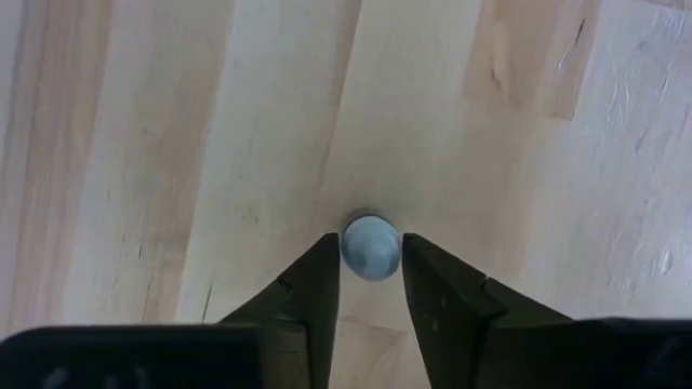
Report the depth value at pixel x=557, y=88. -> I'd estimate 13.2 centimeters.
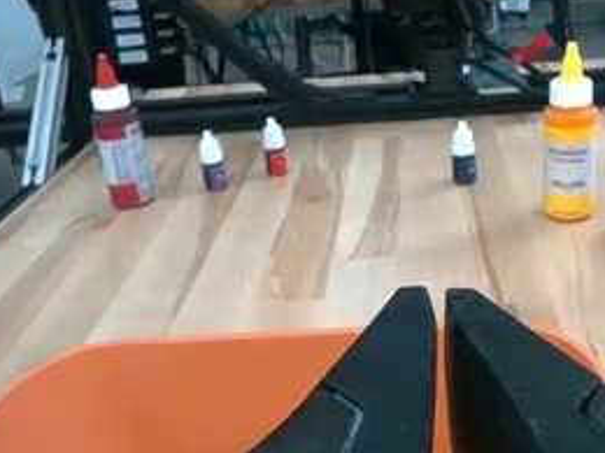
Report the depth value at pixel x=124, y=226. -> I'd estimate 58.9 centimeters.
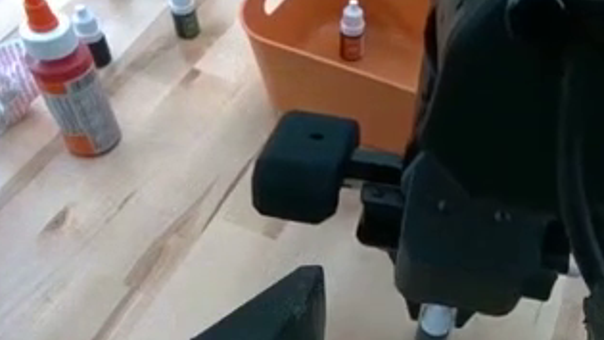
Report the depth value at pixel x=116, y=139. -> I'd estimate 44.7 centimeters.
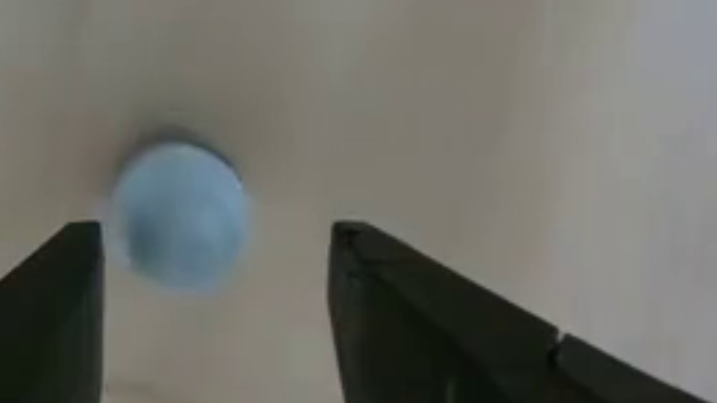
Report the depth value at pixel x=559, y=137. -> I'd estimate 15.6 centimeters.
